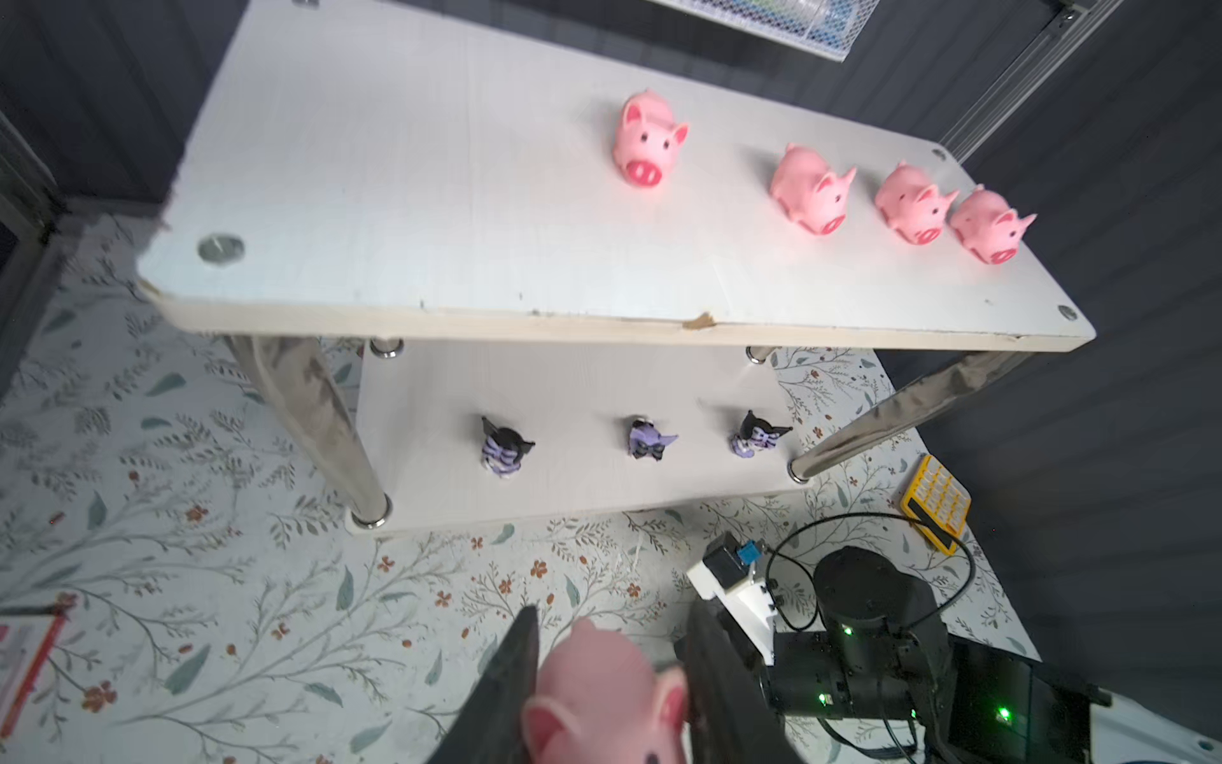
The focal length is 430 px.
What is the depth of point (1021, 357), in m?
0.306
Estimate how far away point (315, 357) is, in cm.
20.0
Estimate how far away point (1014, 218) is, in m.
0.272
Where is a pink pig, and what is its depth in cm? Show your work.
Location: (604, 712)
Endpoints: (535, 691), (687, 691)
Size in the image = 687 - 535 = 152 px
True size ≈ 2.9 cm
Depth = focal length * true size / size in the image = 430 * 2.9 / 152 = 8.2 cm
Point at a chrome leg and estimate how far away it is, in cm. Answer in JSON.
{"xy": [282, 364], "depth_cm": 17.7}
